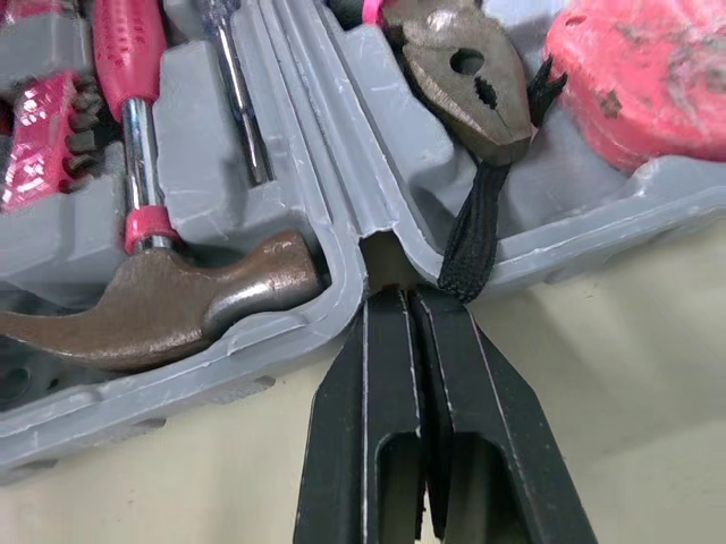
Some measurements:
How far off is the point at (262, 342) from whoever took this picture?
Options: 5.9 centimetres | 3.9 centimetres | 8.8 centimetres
8.8 centimetres
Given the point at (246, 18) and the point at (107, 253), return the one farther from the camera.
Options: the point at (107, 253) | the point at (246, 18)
the point at (246, 18)
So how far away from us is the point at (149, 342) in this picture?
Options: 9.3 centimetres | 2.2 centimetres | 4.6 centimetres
9.3 centimetres
